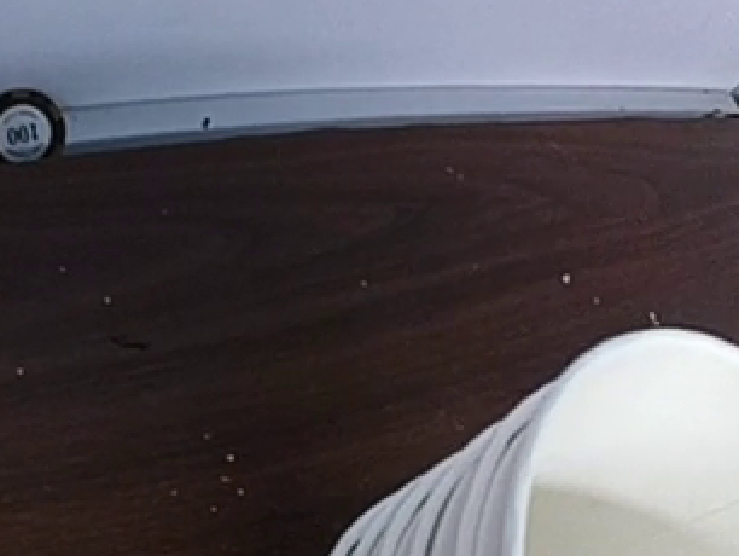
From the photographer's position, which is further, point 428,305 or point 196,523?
point 428,305

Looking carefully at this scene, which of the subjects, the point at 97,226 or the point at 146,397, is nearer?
the point at 146,397

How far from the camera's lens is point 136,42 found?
0.340m

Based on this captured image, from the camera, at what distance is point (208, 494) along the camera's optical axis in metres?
0.283

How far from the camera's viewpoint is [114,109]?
36.7cm

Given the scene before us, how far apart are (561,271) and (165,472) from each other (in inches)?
8.84

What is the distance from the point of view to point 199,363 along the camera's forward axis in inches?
12.06

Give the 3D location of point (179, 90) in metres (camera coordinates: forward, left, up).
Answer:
(0.381, 0.091, 0.092)

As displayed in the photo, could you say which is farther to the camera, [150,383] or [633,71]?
[633,71]

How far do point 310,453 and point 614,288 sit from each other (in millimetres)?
198

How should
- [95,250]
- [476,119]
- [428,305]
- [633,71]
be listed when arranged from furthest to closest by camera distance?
[633,71]
[476,119]
[428,305]
[95,250]

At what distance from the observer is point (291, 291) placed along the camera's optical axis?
1.110 feet

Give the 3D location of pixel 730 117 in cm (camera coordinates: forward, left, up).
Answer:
(59.3, -28.5, 12.8)

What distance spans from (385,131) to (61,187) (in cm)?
16.3

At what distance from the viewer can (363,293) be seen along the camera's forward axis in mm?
352

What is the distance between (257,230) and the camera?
13.63 inches

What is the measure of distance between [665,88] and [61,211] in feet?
1.435

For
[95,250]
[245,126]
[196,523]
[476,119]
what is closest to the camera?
[196,523]

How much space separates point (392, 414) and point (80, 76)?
203 millimetres

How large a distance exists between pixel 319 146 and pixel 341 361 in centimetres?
11.0

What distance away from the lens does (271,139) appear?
0.373m

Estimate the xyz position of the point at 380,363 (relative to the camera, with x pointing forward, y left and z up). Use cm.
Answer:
(33.9, -0.5, -3.6)

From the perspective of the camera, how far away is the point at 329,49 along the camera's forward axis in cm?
39.5
